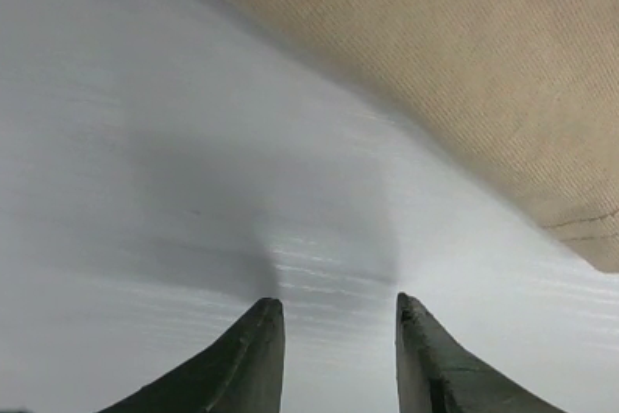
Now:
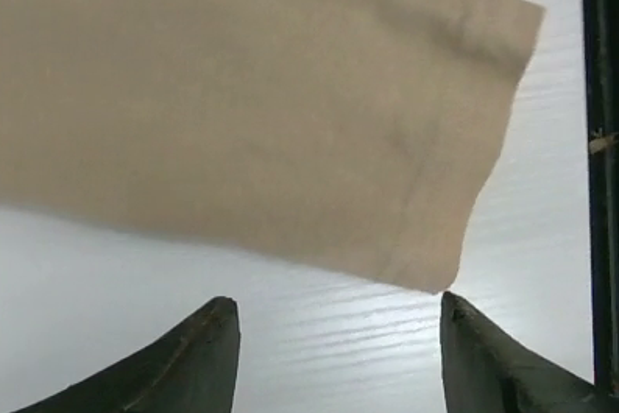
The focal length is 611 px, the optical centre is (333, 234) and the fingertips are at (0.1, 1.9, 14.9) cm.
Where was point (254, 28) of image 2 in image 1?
out of view
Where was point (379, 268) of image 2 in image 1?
[565, 220]
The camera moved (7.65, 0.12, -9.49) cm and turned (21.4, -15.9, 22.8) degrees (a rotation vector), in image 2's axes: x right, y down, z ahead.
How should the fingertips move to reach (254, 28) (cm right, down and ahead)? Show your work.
In image 1: out of view, so can't triangulate
Estimated depth ≈ 19.3 cm
Right of the camera = (x - centre x) · depth / focal length = (254 - 333) · 19.3 / 611 = -2.5 cm
Down from the camera = (y - centre y) · depth / focal length = (28 - 234) · 19.3 / 611 = -6.5 cm
From the fingertips = (right, down, depth) - fingertips = (-2.5, -6.5, 19.3) - (0.1, 1.9, 14.9) = (-2.6, -8.4, 4.4) cm
Between the fingers? no
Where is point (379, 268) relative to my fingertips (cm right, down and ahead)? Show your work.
In image 1: (565, 220)
Lens distortion: small
With the camera's turn undone = (565, 220) rotated by (-21.4, 15.9, -22.8) degrees = (818, 320)
Disparity in x = 818 - 379 = 439 px
Pixels from centre = 818 - 333 = 485 px
Depth = (focal length · move right - pixels from centre · move ahead) / disparity = (611 · 7.65 - 485 · (-9.49)) / 439 = (4674.15 - (-4602.65)) / 439 = 9276.8 / 439 = 21.1 cm
Right of the camera = (x - centre x) · depth / focal length = (379 - 333) · 21.1 / 611 = 1.6 cm
Down from the camera = (y - centre y) · depth / focal length = (268 - 234) · 21.1 / 611 = 1.2 cm
From the fingertips = (right, down, depth) - fingertips = (1.6, 1.2, 21.1) - (0.1, 1.9, 14.9) = (1.5, -0.7, 6.2) cm
Between the fingers? no
